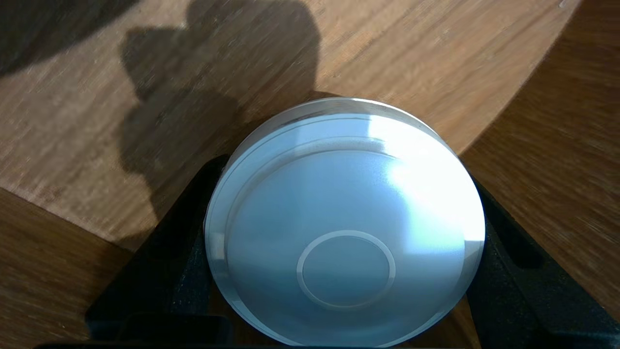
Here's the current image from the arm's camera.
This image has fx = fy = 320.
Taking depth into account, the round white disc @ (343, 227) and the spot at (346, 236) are 0.1 inches apart.
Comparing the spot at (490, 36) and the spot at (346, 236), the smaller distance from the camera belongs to the spot at (346, 236).
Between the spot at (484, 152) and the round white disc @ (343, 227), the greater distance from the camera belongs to the spot at (484, 152).
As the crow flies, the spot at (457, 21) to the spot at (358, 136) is 3.7 inches.
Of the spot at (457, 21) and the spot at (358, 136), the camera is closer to the spot at (358, 136).
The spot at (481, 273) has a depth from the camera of 3.4 inches.
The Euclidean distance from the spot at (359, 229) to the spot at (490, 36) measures 4.6 inches.
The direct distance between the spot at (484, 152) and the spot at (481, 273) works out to 3.4 inches.
